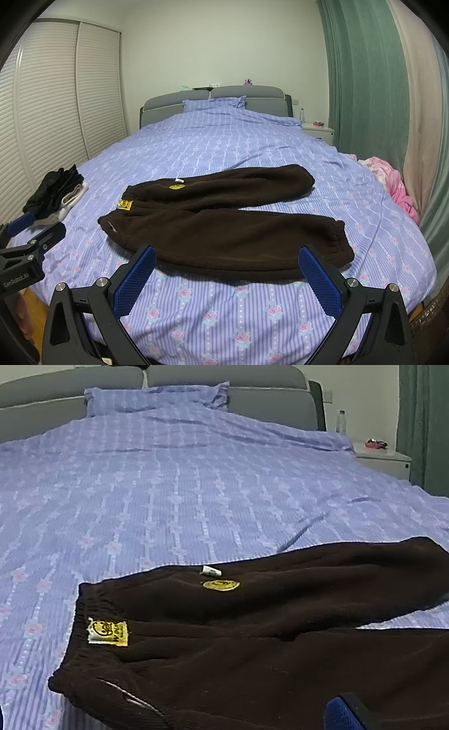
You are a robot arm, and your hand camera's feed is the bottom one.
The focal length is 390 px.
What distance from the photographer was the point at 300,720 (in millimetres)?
315

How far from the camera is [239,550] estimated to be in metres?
0.62

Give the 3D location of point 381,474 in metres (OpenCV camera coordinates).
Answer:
(0.526, -0.246, 1.219)

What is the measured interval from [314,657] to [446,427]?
185.8 centimetres

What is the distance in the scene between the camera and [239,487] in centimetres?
91.8

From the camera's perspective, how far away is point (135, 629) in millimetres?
376

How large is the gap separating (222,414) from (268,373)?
1.701 feet

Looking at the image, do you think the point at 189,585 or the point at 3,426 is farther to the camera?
the point at 3,426

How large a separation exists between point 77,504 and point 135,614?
497 mm

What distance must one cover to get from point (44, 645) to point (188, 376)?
178.4cm

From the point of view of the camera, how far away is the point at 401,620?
1.527 feet

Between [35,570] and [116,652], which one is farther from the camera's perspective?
[35,570]

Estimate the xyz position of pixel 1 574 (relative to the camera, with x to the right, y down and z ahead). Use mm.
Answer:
(-339, 36, 528)

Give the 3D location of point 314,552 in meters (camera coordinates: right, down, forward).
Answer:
(0.130, 0.006, 0.549)

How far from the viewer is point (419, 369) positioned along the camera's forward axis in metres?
1.83

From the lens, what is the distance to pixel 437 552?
533 mm

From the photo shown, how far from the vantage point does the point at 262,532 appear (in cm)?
69.9

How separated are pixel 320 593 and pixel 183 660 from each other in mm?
213

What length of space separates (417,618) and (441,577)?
0.09 meters

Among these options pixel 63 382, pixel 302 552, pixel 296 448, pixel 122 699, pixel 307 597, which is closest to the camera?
pixel 122 699

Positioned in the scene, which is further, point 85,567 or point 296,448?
point 296,448

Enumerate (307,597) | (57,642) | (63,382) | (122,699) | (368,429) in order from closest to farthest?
1. (122,699)
2. (57,642)
3. (307,597)
4. (63,382)
5. (368,429)

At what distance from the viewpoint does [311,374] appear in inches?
84.82
